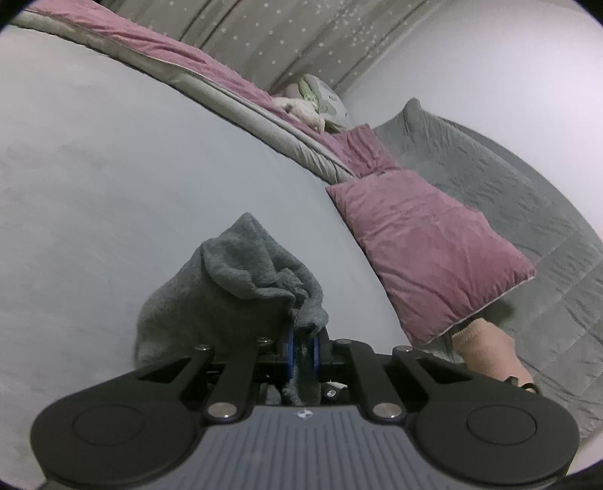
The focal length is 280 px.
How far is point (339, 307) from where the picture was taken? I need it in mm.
498 millimetres
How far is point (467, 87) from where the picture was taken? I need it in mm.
1192 millimetres
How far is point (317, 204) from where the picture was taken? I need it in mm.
801 millimetres
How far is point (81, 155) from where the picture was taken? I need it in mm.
292 millimetres
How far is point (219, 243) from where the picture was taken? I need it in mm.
155 millimetres
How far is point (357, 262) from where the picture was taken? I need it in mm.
693 millimetres
